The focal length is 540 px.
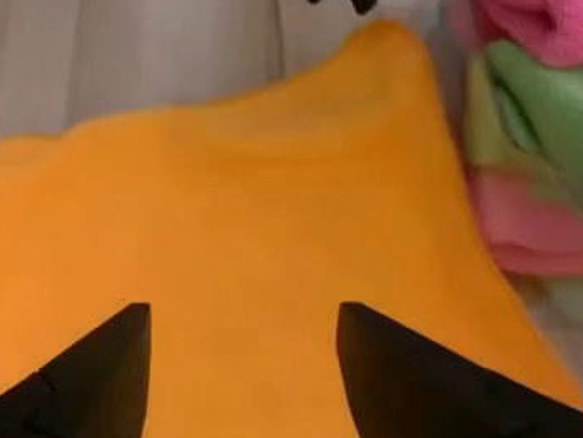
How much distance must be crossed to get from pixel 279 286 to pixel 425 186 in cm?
9.9

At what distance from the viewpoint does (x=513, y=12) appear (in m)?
0.271

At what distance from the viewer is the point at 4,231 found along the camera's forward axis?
0.885ft

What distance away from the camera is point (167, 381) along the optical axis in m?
0.252

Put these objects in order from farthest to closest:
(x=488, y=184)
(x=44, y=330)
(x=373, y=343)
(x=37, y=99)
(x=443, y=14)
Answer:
(x=443, y=14)
(x=37, y=99)
(x=488, y=184)
(x=44, y=330)
(x=373, y=343)

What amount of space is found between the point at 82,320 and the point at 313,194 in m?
0.143

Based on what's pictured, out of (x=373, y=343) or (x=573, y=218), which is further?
(x=573, y=218)

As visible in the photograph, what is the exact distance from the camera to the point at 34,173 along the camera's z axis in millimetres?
289

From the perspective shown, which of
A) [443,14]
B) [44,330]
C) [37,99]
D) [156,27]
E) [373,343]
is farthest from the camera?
[443,14]

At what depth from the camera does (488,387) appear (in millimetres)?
74

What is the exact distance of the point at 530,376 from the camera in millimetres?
277

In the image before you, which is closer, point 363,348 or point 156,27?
point 363,348

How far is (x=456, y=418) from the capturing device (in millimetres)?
70

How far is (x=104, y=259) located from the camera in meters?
0.276

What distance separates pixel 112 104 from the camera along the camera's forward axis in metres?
0.325

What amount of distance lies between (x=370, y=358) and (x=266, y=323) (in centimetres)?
18.7

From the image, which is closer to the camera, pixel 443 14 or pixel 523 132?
pixel 523 132

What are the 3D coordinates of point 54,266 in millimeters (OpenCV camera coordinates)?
(-125, 25, 268)

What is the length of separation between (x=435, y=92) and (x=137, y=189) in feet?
0.616

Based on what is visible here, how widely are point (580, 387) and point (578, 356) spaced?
16mm

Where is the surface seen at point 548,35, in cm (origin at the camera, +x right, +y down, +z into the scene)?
(11.0, -8.0, 25.7)

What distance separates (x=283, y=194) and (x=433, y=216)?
81 mm

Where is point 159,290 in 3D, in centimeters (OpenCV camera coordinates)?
(-6.9, 3.7, 27.3)
